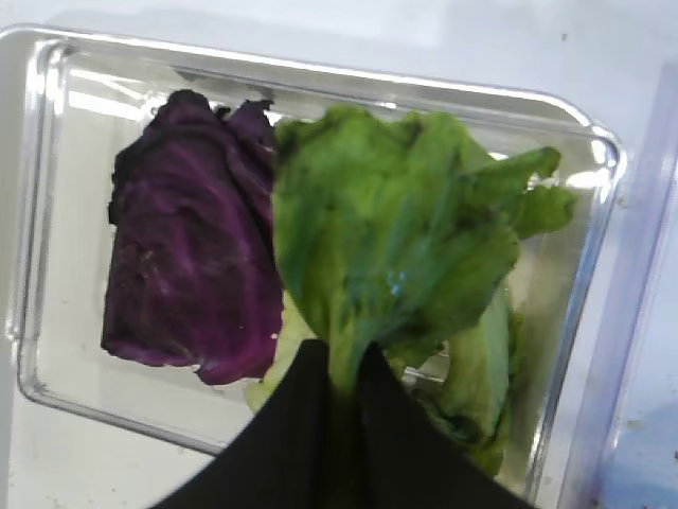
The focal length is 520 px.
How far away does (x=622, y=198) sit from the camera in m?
0.199

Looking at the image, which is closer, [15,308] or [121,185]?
[121,185]

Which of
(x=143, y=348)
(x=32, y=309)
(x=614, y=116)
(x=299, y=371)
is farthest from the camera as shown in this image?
(x=32, y=309)

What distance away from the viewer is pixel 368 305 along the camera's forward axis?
0.343ft

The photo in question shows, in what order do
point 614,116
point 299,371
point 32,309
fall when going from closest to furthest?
point 299,371, point 614,116, point 32,309

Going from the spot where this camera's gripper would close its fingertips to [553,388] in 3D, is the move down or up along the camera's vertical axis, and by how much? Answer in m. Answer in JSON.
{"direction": "down", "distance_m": 0.028}

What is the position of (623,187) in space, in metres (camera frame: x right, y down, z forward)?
(0.107, -0.020, 0.198)

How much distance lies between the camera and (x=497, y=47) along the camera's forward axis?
20.0 cm

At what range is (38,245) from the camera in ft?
0.814

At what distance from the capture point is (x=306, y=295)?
0.360ft

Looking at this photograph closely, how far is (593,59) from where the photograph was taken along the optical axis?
194 millimetres

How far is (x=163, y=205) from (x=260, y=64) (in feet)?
0.207

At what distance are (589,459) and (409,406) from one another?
0.166 metres

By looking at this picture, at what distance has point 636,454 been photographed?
0.209m

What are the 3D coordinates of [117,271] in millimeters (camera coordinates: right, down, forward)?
(-92, 14, 213)

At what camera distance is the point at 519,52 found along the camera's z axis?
0.651 ft

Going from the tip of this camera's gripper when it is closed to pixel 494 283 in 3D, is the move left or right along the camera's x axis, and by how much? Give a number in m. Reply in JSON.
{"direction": "right", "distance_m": 0.034}

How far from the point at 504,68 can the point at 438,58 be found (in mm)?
26

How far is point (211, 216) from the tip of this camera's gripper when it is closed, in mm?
93

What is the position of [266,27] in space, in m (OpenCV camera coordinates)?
(-0.031, -0.088, 0.216)

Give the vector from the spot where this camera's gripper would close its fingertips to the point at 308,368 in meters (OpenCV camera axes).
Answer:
(-0.006, -0.008, -0.018)

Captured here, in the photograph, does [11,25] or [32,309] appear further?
[32,309]

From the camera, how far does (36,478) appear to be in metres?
0.264

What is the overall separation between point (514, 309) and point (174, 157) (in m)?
0.144

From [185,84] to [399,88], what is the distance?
0.086 meters

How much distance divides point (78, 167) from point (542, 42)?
205mm
